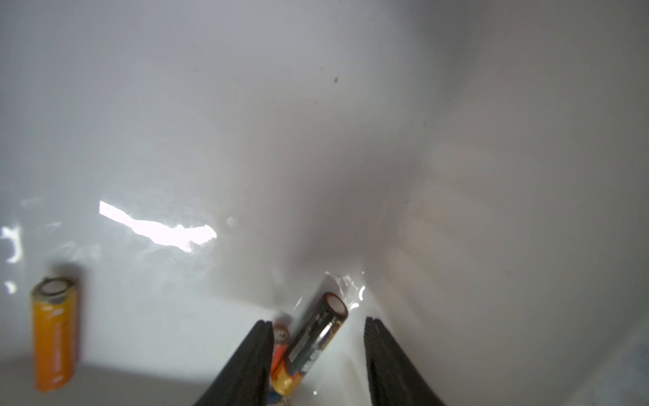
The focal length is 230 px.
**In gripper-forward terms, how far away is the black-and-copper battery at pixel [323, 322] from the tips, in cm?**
0.8 cm

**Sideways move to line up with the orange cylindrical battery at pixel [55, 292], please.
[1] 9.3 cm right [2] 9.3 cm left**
2

